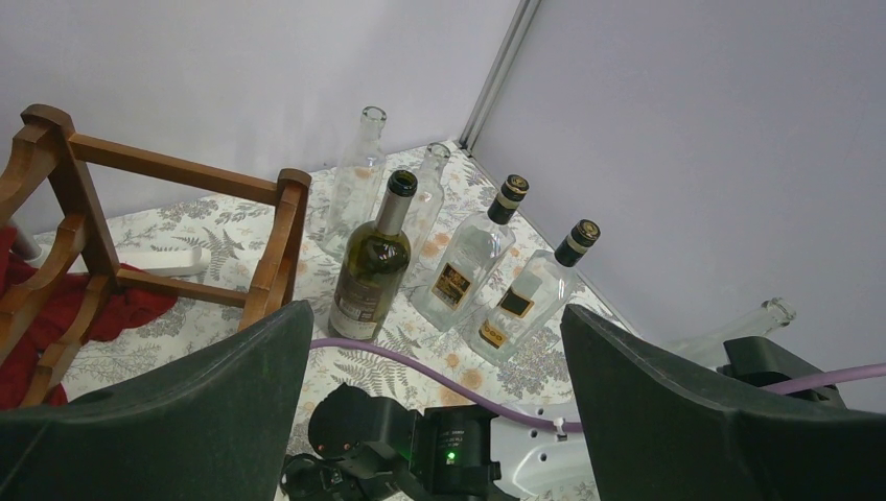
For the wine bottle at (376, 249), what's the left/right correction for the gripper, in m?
0.072 m left
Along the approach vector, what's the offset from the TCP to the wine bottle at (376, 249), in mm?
233 mm
